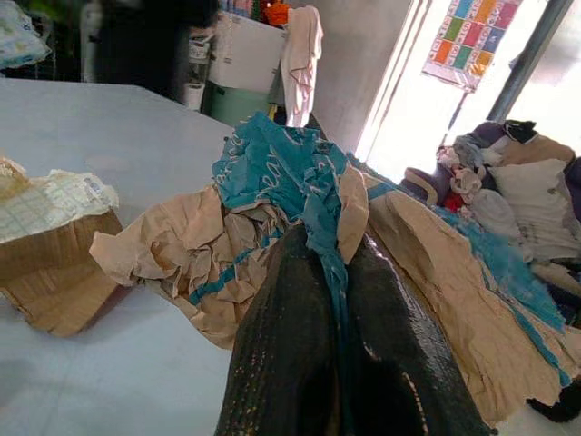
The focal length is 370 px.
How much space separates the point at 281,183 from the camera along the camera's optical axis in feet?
0.360

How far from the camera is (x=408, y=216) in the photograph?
99 millimetres

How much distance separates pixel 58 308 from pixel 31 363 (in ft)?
0.126

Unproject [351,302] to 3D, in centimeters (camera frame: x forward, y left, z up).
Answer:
(6.3, -1.1, -1.6)

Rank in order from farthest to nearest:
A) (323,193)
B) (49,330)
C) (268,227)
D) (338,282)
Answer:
1. (49,330)
2. (268,227)
3. (323,193)
4. (338,282)

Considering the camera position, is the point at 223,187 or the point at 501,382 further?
the point at 223,187

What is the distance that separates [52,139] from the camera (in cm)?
49.6

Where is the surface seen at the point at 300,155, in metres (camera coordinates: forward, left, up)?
(0.109, -0.004, 0.016)

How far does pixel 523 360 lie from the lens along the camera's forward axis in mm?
83

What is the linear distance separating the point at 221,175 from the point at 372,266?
7.3 cm

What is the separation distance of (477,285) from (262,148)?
72mm

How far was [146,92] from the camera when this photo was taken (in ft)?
2.912

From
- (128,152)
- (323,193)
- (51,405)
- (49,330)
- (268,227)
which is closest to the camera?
(323,193)

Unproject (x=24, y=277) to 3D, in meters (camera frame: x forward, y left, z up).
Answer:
(0.249, 0.177, -0.045)

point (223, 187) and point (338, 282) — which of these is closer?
point (338, 282)

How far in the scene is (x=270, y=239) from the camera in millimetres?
114

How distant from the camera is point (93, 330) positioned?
9.49 inches

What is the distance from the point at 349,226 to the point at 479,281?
0.142ft

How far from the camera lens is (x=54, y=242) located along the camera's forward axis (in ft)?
0.893

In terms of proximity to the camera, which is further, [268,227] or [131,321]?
[131,321]

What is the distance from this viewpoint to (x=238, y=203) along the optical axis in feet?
0.380

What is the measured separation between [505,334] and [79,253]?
0.287 m

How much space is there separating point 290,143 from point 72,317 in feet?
0.676
